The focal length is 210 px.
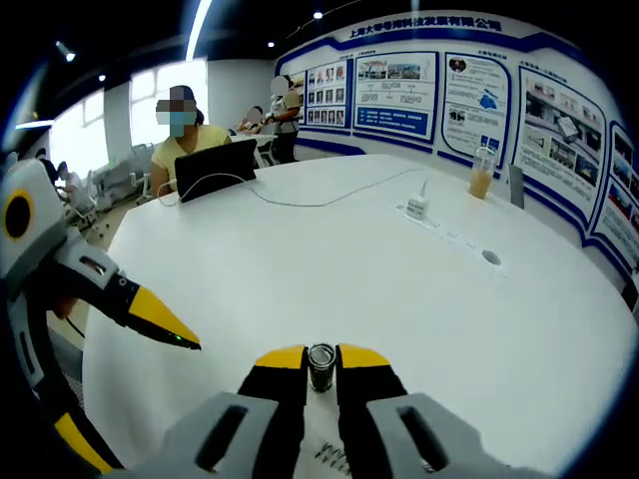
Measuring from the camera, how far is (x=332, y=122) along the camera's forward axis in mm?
2783

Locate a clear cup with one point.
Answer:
[481,175]

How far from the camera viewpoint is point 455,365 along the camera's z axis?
14.1 cm

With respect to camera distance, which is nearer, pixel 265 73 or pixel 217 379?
pixel 217 379

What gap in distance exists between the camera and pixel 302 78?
9.337 ft

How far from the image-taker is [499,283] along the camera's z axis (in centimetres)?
22.5

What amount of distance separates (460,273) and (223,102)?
15.807 ft

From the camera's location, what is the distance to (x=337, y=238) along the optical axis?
0.313 metres

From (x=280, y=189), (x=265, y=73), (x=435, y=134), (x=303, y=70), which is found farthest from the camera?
(x=265, y=73)

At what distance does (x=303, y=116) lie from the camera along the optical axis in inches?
128.98

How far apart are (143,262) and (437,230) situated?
51.4cm

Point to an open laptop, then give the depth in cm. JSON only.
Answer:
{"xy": [215, 165], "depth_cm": 46.1}

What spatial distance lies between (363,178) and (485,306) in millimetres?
490

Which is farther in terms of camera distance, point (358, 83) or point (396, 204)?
point (358, 83)

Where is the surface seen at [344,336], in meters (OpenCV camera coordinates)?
(0.020, 0.081, 0.177)

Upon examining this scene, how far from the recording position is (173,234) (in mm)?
316

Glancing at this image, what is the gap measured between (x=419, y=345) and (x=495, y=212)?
55.9 cm

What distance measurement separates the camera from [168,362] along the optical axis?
13.2cm

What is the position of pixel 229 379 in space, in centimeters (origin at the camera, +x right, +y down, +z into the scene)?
(-7.7, 10.8, 13.4)
